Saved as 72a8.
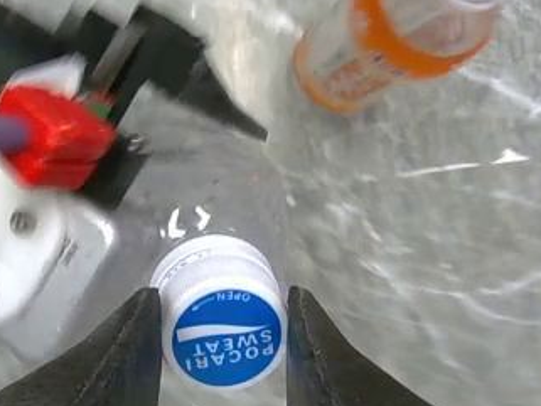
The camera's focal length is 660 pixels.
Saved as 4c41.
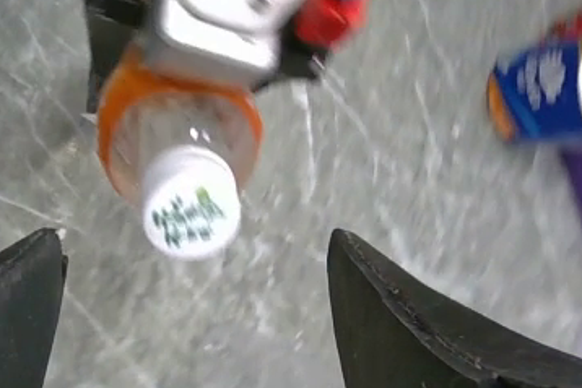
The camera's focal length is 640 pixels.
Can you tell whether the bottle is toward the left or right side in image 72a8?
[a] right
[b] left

[a] right

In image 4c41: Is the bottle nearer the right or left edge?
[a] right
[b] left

[b] left

